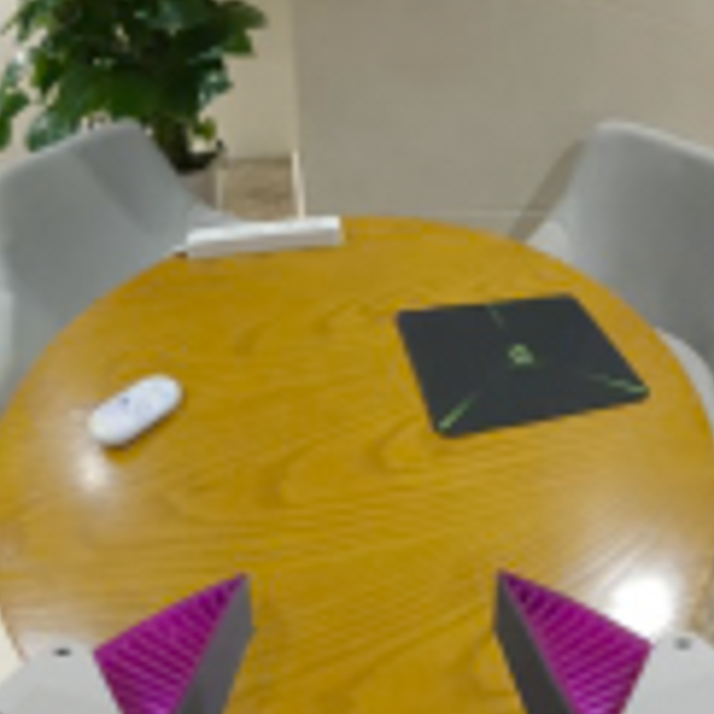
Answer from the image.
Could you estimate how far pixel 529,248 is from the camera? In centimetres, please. 74.8 centimetres.
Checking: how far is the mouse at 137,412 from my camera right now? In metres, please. 0.476 metres.
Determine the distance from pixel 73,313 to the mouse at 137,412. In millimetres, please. 870 millimetres.
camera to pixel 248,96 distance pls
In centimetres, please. 309.5 centimetres.
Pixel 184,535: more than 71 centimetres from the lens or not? Nope.
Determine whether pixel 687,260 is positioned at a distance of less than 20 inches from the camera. Nope.
